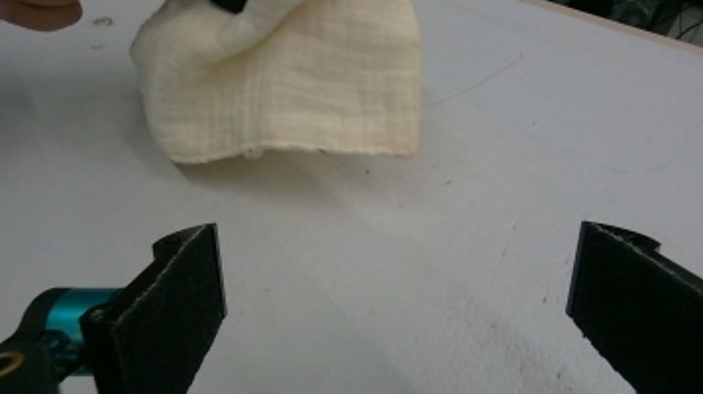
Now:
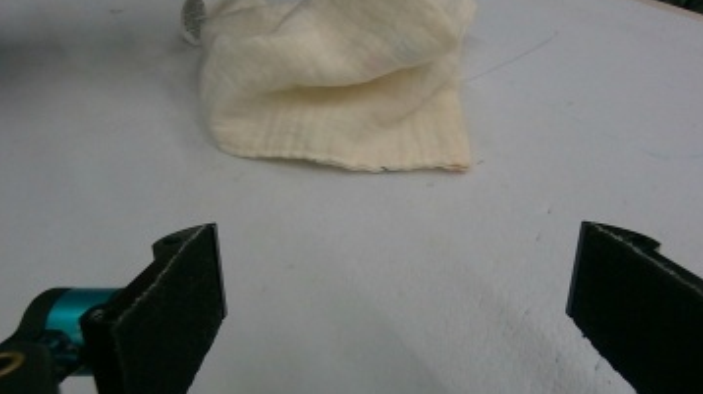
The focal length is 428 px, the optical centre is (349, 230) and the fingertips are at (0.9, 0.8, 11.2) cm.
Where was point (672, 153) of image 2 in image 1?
[630, 168]
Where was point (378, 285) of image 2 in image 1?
[350, 304]
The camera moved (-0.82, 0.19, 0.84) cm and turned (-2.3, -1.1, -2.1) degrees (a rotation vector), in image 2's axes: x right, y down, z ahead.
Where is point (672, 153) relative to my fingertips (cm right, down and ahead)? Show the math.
In image 1: (630, 168)
Lens distortion: small
Corrected for the turn = (630, 168) rotated by (2.3, 1.1, 2.1) degrees = (646, 160)
Disparity in x = 646 − 672 = -26 px
Pixels from centre = 646 − 349 = 297 px
Depth = (focal length × move right − pixels from centre × move ahead) / disparity = (428 × (-0.82) − 297 × 0.84) / (-26) = (-350.96 − 249.48) / (-26) = -600.44 / (-26) = 23.1 cm
Right of the camera ≈ 17.6 cm
Down from the camera ≈ -4.2 cm
Offset = (right, down, depth) − fingertips = (17.6, -4.2, 23.1) − (0.9, 0.8, 11.2) = (16.7, -5.0, 11.9) cm
Between the fingers? no
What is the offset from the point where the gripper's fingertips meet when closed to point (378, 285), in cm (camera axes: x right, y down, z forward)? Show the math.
In image 1: (350, 304)
Lens distortion: small
Corrected for the turn = (350, 304) rotated by (2.3, 1.1, 2.1) degrees = (356, 287)
Disparity in x = 356 − 378 = -22 px
Pixels from centre = 356 − 349 = 7 px
Depth = (focal length × move right − pixels from centre × move ahead) / disparity = (428 × (-0.82) − 7 × 0.84) / (-22) = (-350.96 − 5.88) / (-22) = -356.84 / (-22) = 16.2 cm
Right of the camera = (x − centre x) × depth / focal length = (378 − 349) × 16.2 / 428 = 1.1 cm
Down from the camera = (y − centre y) × depth / focal length = (285 − 230) × 16.2 / 428 = 2.1 cm
Offset = (right, down, depth) − fingertips = (1.1, 2.1, 16.2) − (0.9, 0.8, 11.2) = (0.2, 1.3, 5.0) cm
Between the fingers? no
